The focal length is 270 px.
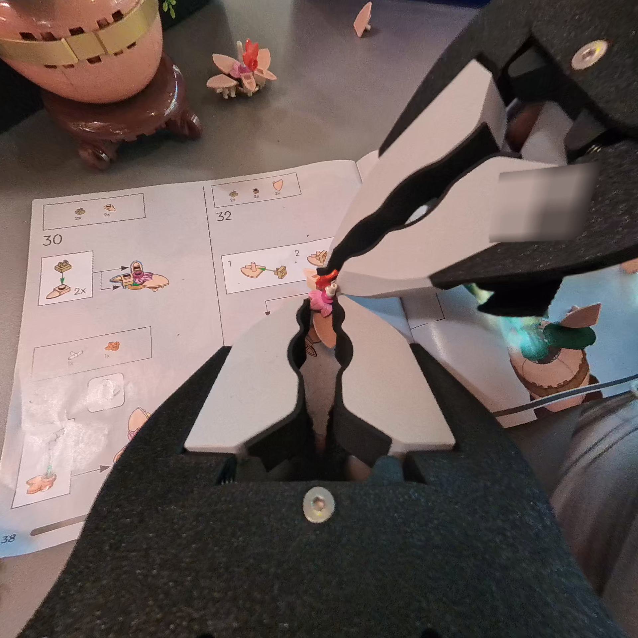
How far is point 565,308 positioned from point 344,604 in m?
0.194

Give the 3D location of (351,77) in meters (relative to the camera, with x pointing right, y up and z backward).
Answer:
(0.025, 0.187, -0.207)

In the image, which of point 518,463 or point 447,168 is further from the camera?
point 447,168

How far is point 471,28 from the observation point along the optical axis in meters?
0.088

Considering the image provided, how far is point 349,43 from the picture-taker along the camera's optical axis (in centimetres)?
21.9

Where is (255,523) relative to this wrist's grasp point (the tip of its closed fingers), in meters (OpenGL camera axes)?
(-0.011, -0.045, 0.097)

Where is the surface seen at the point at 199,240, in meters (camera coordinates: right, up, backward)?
(-0.071, 0.046, -0.158)

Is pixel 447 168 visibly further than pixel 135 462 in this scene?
Yes

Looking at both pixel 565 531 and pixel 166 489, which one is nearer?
pixel 166 489

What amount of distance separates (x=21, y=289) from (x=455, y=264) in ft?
0.690

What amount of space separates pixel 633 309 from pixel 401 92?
0.709 feet

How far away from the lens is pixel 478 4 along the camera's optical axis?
0.241 m

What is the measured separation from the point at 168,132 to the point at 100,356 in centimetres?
15.1

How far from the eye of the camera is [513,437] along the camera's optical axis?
0.137 meters

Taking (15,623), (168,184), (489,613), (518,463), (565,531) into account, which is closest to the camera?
(489,613)

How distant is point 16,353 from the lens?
0.437 feet

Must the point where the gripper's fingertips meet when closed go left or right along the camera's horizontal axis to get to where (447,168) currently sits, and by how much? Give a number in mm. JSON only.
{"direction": "right", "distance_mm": 44}

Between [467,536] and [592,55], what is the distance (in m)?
0.109

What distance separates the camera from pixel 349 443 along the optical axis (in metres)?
0.073

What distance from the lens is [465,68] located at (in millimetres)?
88

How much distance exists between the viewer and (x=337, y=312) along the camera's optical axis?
0.384ft

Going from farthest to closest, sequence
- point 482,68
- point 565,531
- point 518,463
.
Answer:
point 565,531, point 482,68, point 518,463

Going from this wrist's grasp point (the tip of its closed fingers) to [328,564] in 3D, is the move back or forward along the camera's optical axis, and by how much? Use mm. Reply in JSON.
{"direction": "back", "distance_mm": 102}

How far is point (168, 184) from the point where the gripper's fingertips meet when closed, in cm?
12.3

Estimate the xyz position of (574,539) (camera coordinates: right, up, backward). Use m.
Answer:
(0.120, -0.104, -0.126)

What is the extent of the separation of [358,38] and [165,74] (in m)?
0.163

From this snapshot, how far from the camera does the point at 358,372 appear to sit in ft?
0.275
